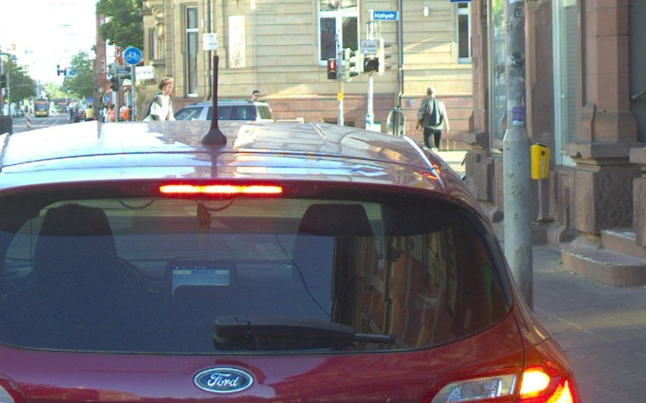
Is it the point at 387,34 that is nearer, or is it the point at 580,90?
the point at 580,90

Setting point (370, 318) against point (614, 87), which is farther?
point (614, 87)

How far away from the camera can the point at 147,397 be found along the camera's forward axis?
4158mm

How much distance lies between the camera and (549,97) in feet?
65.6

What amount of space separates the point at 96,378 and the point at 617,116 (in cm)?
1369

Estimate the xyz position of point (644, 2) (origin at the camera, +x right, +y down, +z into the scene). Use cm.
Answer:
(257, -158, 1736)

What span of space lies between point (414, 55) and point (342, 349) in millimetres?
58630

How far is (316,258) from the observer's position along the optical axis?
421cm

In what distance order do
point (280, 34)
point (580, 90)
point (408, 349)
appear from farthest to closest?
point (280, 34)
point (580, 90)
point (408, 349)

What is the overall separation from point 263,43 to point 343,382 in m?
59.0

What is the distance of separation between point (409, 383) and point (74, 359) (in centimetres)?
66

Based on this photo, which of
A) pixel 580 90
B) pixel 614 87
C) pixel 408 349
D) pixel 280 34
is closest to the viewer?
pixel 408 349

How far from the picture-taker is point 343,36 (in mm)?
68546

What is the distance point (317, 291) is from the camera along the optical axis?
422 cm

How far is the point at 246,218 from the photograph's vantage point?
4484 mm

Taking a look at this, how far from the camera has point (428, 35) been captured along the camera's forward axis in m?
62.5

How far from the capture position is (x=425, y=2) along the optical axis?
205 feet

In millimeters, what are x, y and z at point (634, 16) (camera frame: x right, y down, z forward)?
(2493, -1475, 17401)

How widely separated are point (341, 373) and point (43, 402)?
58 cm

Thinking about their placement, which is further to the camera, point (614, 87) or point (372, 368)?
point (614, 87)

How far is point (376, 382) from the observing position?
4.21m

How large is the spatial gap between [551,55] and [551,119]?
1.92ft

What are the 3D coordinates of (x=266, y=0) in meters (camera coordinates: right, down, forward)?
(-1.64, -5.81, 62.71)
